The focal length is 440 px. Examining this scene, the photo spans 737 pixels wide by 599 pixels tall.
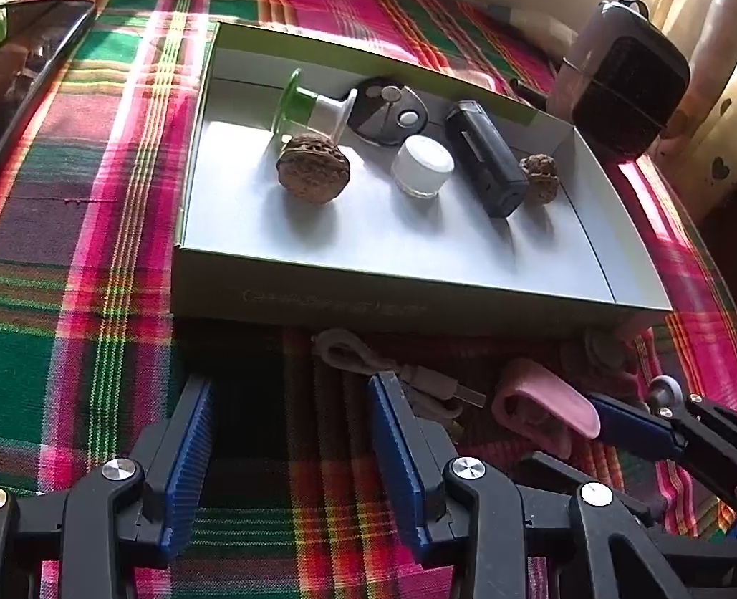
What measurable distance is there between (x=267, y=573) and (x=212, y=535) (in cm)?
1.9

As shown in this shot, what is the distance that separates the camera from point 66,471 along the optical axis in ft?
0.313

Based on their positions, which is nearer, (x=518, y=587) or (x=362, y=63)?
(x=518, y=587)

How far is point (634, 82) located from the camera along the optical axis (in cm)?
28.0

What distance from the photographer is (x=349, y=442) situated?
136 millimetres

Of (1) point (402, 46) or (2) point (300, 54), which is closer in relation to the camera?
(2) point (300, 54)

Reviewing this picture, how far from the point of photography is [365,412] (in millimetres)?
144

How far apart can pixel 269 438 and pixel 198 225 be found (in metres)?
0.080

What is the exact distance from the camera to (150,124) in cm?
17.1

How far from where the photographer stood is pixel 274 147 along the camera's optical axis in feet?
0.615

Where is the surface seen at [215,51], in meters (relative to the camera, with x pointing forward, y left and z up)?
(0.178, 0.070, 0.119)

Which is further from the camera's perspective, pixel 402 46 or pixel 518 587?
pixel 402 46

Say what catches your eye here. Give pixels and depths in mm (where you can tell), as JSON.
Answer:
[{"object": "black key fob", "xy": [389, 111], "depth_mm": 209}, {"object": "grey cable", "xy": [385, 365]}, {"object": "shallow cardboard box", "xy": [400, 297], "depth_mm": 138}, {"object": "pink case lid", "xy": [546, 408], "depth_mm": 152}, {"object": "green spool", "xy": [303, 111], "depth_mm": 177}, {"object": "white cap", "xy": [422, 166], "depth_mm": 194}]

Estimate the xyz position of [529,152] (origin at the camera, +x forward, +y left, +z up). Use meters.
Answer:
(0.281, -0.115, 0.099)

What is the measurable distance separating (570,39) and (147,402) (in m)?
0.573

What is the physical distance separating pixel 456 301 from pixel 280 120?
10.6 centimetres

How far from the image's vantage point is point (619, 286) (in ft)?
0.763

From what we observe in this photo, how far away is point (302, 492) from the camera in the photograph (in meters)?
0.122
